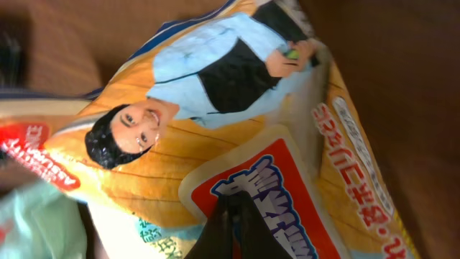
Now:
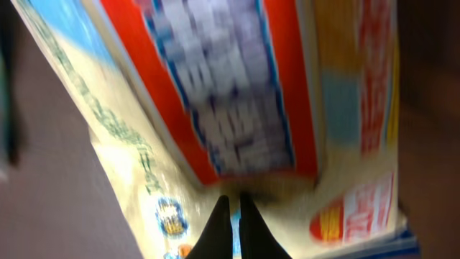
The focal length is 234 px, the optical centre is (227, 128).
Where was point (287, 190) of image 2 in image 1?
out of view
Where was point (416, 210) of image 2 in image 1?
out of view
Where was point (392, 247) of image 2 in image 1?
out of view
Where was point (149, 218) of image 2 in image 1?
out of view
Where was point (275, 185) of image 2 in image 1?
out of view
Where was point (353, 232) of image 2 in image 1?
out of view
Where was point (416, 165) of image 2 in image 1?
out of view
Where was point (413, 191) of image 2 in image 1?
out of view
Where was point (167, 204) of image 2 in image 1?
out of view
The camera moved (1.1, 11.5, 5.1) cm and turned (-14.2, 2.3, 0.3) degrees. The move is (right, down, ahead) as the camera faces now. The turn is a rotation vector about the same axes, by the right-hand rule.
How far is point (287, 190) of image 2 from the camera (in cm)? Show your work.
In image 1: out of view, so can't triangulate
Estimated depth: about 9.9 cm
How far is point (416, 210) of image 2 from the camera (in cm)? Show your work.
In image 1: out of view, so can't triangulate
Estimated depth: about 12.7 cm
